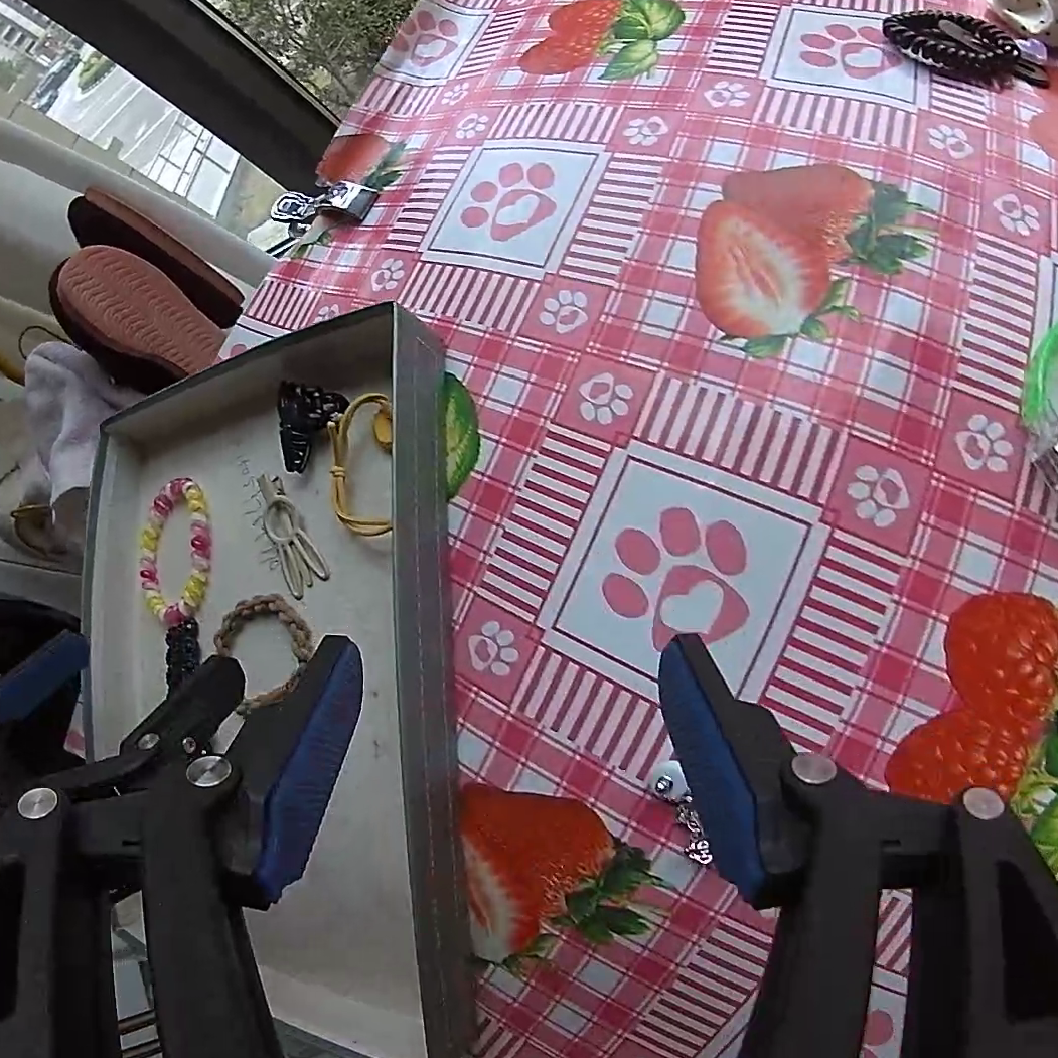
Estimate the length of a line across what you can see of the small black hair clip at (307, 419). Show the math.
Physical span ~ 3.7 cm
Endpoints: (296, 472), (315, 388)
Span in the image = sqrt((315 - 296)**2 + (472 - 388)**2) = 86 px
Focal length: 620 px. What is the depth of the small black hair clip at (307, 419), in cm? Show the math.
Distance = focal length * physical span / span in the image = 620 * 3.7 / 86 = 26.7 cm
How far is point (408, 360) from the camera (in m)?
0.218
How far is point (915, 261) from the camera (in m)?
0.170
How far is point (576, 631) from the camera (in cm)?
20.0
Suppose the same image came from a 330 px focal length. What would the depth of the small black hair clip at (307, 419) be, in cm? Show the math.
Distance = focal length * physical span / span in the image = 330 * 3.7 / 86 = 14.2 cm
